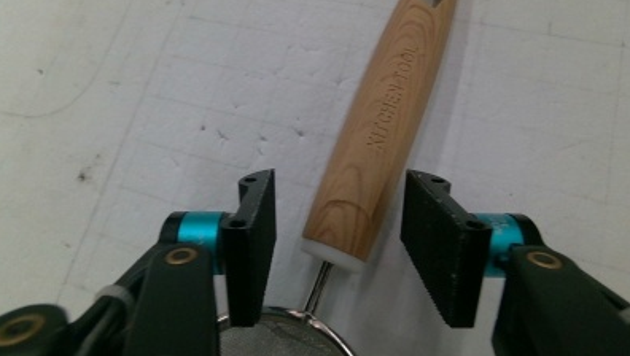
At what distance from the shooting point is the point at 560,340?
0.048m

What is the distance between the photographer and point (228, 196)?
0.128 meters

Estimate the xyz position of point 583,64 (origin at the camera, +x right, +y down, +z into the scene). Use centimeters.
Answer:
(9.7, -4.1, 12.7)

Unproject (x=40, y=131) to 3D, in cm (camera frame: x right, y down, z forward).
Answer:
(-11.8, -2.0, 14.4)

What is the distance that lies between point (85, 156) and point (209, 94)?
0.187 ft

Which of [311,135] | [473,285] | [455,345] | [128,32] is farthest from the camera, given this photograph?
[128,32]

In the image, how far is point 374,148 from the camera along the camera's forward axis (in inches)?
4.19

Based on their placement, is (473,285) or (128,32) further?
(128,32)

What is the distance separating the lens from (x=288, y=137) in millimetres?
132

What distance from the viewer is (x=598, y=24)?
0.428 feet

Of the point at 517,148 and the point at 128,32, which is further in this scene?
the point at 128,32

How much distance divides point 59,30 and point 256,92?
0.339 feet

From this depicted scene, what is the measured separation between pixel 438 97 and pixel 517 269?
0.268 feet

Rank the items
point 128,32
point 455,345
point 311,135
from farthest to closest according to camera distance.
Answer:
point 128,32
point 311,135
point 455,345

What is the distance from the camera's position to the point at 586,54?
0.419 feet

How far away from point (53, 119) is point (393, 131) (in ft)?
0.467

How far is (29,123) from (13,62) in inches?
1.35

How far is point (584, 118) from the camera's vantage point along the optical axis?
0.400 ft

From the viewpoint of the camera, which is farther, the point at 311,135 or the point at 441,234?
the point at 311,135

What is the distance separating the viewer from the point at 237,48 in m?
0.144

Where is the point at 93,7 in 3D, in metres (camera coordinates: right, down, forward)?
(-0.104, -0.080, 0.159)

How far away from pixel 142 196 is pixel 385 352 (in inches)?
4.10

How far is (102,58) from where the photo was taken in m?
0.151
